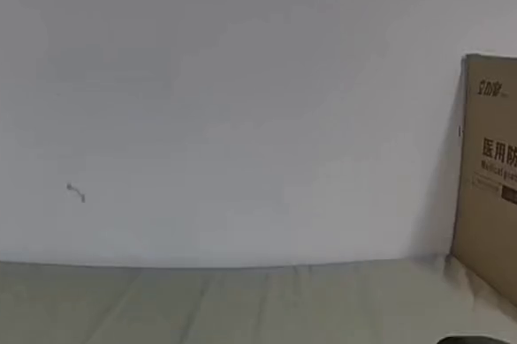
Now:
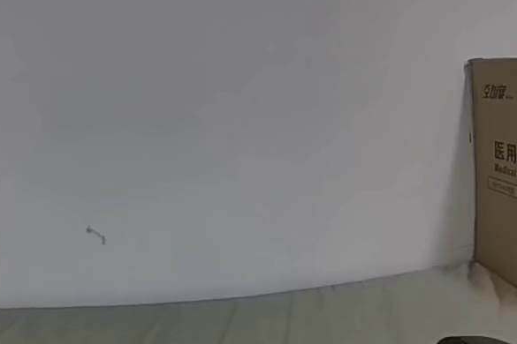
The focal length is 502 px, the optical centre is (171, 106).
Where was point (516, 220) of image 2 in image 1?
[497, 219]
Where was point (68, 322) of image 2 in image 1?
[41, 279]
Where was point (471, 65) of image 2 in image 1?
[468, 60]
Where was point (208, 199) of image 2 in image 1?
[192, 167]
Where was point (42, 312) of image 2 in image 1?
[15, 267]
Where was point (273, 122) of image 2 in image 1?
[265, 95]
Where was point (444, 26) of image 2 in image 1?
[446, 18]
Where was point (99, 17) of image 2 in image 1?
out of view
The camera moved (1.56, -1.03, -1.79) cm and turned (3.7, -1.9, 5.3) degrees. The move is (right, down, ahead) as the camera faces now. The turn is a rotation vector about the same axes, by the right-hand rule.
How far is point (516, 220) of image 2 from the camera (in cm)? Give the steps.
Match in image 1: (497, 219)
Lens distortion: too large to triangulate
Estimated depth ≈ 90.3 cm
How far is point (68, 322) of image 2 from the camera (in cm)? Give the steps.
Match in image 1: (41, 279)
Lens distortion: too large to triangulate
Estimated depth ≈ 101.4 cm
